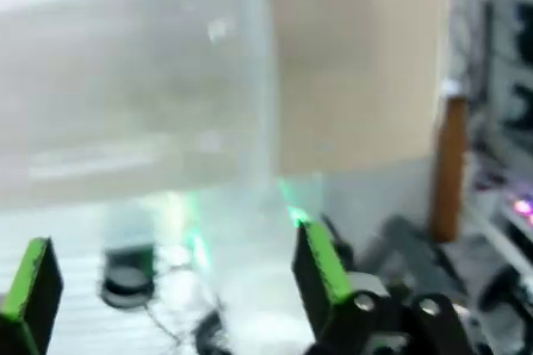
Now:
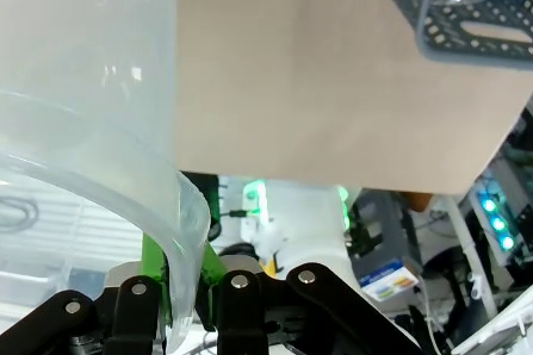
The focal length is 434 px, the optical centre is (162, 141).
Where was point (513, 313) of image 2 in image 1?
out of view
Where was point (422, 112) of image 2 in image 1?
[306, 57]
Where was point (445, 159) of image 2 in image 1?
[373, 110]
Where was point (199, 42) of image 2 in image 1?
[16, 53]
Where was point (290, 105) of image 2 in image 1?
[137, 95]
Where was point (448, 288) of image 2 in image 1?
[513, 312]
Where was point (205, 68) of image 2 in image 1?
[32, 79]
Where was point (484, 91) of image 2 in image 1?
[374, 5]
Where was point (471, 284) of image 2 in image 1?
[526, 290]
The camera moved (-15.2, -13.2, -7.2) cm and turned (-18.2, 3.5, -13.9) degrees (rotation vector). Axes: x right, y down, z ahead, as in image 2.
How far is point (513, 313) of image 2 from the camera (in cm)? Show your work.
In image 1: out of view, so can't triangulate
Depth ≈ 103.2 cm
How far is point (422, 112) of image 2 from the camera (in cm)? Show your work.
In image 1: (306, 57)
Lens distortion: too large to triangulate
Depth ≈ 42.9 cm
